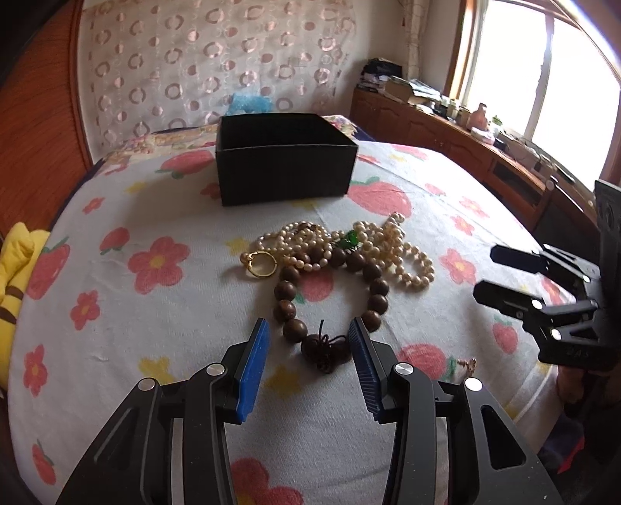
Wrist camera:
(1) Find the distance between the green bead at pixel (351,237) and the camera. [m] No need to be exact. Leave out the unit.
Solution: 0.18
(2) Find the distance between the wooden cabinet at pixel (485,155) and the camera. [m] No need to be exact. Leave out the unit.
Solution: 0.95
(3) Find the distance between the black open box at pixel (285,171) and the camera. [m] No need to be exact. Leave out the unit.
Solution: 0.20
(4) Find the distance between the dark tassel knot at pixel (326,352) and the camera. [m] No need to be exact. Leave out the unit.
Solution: 0.12
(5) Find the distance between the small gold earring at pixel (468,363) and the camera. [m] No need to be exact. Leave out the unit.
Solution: 0.12
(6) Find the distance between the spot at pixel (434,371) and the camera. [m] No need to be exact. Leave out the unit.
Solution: 0.13
